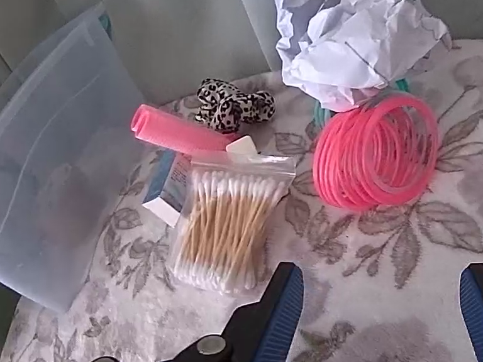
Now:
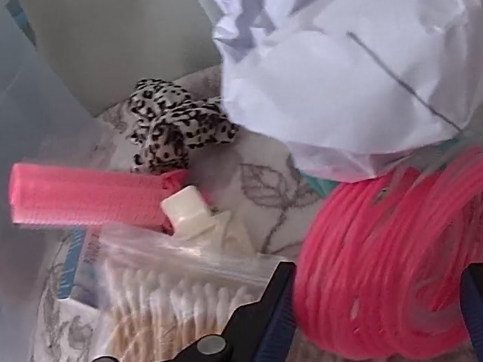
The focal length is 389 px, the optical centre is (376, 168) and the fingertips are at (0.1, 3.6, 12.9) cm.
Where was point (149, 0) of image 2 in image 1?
[214, 27]
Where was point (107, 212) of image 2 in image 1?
[195, 145]
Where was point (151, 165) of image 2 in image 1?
[217, 128]
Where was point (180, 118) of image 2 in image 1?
[241, 98]
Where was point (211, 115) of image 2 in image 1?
[260, 99]
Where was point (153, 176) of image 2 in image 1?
[220, 133]
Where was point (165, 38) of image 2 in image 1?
[220, 56]
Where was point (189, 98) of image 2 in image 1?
[240, 93]
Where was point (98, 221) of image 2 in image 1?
[188, 150]
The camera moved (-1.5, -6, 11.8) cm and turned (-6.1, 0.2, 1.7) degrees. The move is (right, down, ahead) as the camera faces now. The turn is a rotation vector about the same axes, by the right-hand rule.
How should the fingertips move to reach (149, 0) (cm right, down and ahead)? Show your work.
Match in image 1: (214, 27)
Lens distortion: too large to triangulate
Depth ≈ 20.7 cm
Right of the camera ≈ -15.0 cm
Down from the camera ≈ -11.1 cm
From the fingertips = (right, down, depth) − fingertips = (-15.0, -11.1, 20.7) − (0.1, 3.6, 12.9) = (-15.1, -14.7, 7.8) cm
If I closed now, would that point be between the fingertips? no
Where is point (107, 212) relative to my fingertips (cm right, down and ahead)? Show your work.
Match in image 1: (195, 145)
Lens distortion: too large to triangulate
Depth ≈ 14.3 cm
Right of the camera ≈ -12.0 cm
Down from the camera ≈ 2.0 cm
From the fingertips = (right, down, depth) − fingertips = (-12.0, 2.0, 14.3) − (0.1, 3.6, 12.9) = (-12.1, -1.6, 1.4) cm
If I closed now, would that point be between the fingertips? no
